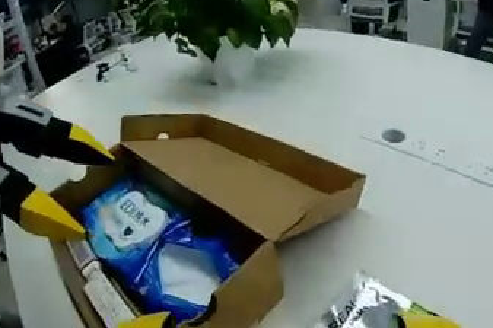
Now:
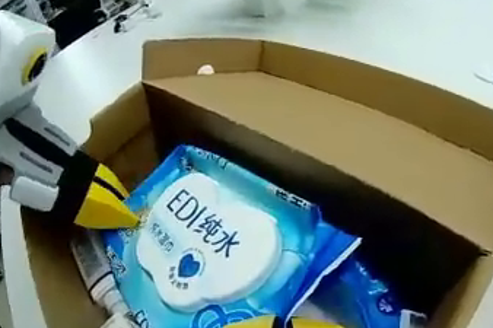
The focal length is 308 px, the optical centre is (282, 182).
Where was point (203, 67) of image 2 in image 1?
[161, 134]
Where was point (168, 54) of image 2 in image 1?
[138, 123]
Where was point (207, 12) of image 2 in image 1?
[173, 74]
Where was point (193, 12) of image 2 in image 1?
[162, 72]
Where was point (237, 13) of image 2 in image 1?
[196, 78]
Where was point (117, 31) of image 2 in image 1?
[99, 79]
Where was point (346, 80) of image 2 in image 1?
[252, 146]
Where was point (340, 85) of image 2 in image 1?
[248, 149]
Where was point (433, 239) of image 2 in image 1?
[246, 234]
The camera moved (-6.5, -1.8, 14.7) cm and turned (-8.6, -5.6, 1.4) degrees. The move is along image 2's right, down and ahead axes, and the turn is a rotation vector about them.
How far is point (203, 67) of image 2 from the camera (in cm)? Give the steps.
Same point in image 1: (161, 134)
Lens distortion: too large to triangulate
Estimated depth ≈ 29.9 cm
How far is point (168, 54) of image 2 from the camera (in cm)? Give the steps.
Same point in image 1: (138, 123)
Lens distortion: too large to triangulate
Estimated depth ≈ 26.3 cm
